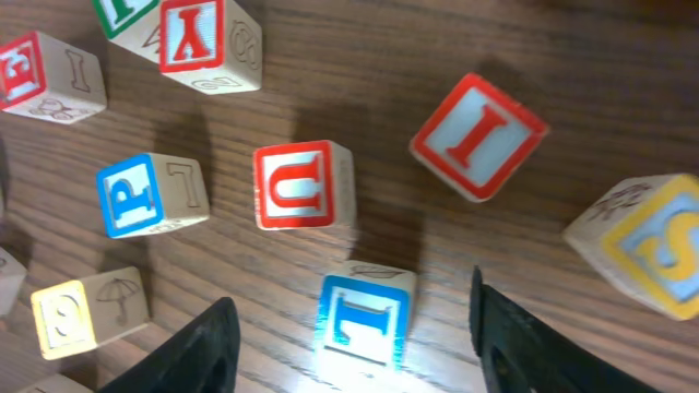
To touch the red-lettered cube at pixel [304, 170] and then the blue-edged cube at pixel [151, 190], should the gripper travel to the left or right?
left
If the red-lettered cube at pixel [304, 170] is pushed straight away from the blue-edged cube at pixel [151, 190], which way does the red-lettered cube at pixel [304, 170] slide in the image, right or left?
right
